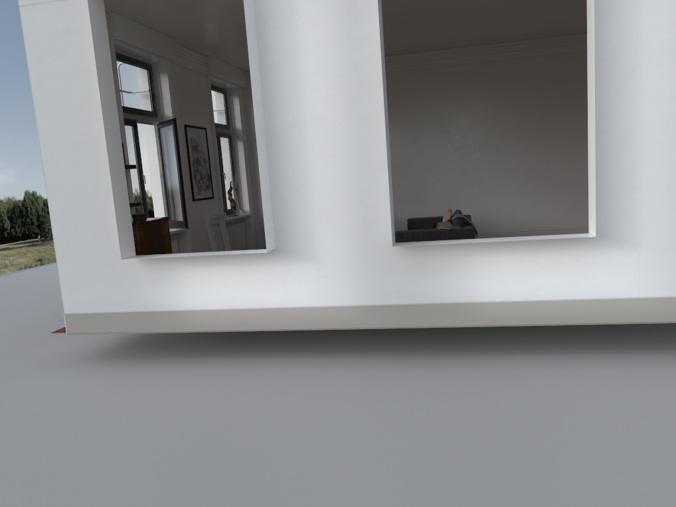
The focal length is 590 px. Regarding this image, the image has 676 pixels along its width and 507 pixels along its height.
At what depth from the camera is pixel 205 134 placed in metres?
11.0

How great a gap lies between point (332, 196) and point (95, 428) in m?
3.09

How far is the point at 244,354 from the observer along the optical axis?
690 cm

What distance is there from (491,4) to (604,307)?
17.9 feet

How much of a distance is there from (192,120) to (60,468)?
24.2 ft

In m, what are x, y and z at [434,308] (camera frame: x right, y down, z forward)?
(0.99, 0.56, 6.02)

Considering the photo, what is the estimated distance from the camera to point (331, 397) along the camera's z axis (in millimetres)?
5363

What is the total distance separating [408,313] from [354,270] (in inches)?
27.9

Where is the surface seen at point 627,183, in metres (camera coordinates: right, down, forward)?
(2.69, -0.65, 5.50)

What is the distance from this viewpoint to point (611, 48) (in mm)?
5367

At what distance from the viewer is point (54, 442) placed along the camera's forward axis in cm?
482

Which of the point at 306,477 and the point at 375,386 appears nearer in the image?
the point at 306,477

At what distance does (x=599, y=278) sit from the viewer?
5665mm

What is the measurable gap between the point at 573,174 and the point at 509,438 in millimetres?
8997

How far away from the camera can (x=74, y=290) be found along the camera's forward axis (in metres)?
6.81

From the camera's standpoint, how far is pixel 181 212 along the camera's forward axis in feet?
31.2

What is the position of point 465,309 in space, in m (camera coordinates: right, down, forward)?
(1.29, 0.57, 5.96)

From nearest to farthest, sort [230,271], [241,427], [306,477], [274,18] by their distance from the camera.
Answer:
[306,477] < [241,427] < [274,18] < [230,271]

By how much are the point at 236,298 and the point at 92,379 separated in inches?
70.6

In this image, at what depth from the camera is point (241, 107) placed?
510 inches

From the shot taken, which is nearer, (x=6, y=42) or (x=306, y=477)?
(x=306, y=477)

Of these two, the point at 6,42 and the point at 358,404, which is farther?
the point at 6,42

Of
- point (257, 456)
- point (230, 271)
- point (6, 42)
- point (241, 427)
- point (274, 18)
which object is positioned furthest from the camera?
point (6, 42)
